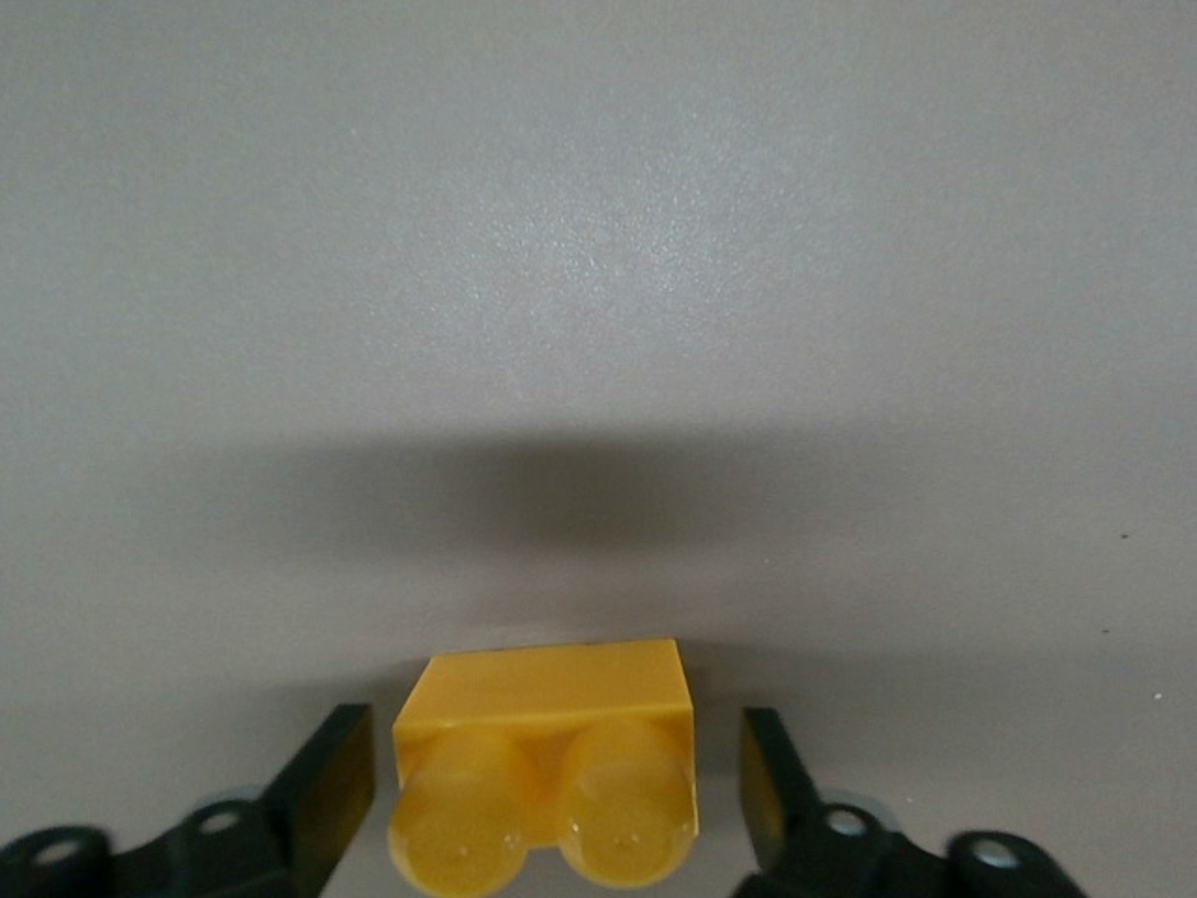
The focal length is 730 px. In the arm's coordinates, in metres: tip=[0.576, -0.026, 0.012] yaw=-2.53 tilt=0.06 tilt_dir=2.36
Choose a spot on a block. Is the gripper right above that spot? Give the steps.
Block: at (556, 767)
Where the gripper would land: (558, 731)
Offset right in the picture ≈ 0.000 m
Offset up in the picture ≈ 0.000 m
Picture right, in the arm's axes = (cos(yaw), sin(yaw)) = (cos(-2.53), sin(-2.53)) = (-0.819, -0.574)
Picture up, in the arm's axes = (-sin(yaw), cos(yaw)) = (0.574, -0.819)
Move = offset right · picture right + offset up · picture up = 0.000 · (-0.819, -0.574) + 0.000 · (0.574, -0.819) = (0.000, 0.000) m
Target = tip + move = (0.576, -0.026) + (0.000, 0.000) = (0.576, -0.026) m
Distance to move = √(0.000² + 0.000²) = 0.000 m
Lined up (within 0.02 m)? 0.000 < 0.02, so yes
